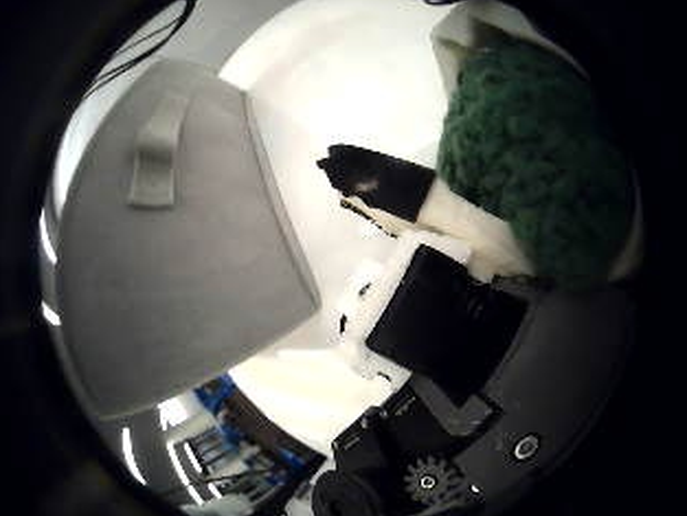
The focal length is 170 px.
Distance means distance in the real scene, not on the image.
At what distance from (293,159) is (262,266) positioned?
0.091 meters

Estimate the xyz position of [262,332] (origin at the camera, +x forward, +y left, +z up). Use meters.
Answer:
(0.074, 0.041, -0.038)

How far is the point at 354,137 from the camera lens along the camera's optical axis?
0.305ft

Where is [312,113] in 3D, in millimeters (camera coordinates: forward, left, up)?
(105, 25, 119)

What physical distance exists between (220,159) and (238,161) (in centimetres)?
1.6

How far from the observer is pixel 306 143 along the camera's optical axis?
11.1cm

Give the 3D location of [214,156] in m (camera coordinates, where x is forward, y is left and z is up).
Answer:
(0.083, 0.091, 0.070)

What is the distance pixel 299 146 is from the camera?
114 mm

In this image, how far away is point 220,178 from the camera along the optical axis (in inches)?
3.30

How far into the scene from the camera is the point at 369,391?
0.111 meters

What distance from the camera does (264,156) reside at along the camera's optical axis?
129mm

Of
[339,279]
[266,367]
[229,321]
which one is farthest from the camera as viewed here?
[266,367]

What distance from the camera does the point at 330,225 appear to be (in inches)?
4.31

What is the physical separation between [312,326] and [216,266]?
0.286ft

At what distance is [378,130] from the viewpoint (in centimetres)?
8.5

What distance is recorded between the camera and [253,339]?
0.068m

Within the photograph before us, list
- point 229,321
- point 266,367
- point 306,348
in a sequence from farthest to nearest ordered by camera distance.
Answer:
point 266,367 > point 306,348 > point 229,321

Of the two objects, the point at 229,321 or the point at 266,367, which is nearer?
the point at 229,321

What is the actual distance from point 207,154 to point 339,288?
0.133 meters

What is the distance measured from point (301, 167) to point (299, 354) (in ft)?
0.539

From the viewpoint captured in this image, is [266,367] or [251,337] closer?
[251,337]

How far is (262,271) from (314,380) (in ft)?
0.409
